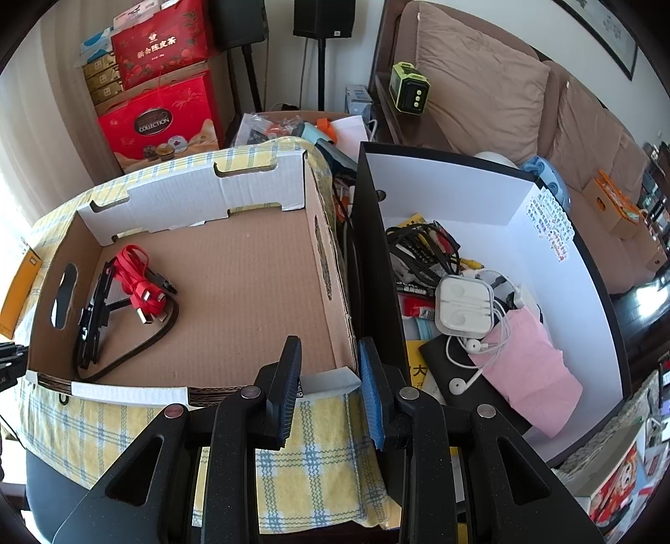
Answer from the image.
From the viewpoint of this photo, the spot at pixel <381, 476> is 0.140 m away.
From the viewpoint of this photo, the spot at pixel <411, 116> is 0.424 m away.
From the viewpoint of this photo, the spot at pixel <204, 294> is 0.189 m away.
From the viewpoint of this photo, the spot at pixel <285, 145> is 0.305 m away.
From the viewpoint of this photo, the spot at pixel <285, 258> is 0.208 m away.
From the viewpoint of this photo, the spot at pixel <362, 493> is 0.123 m away.
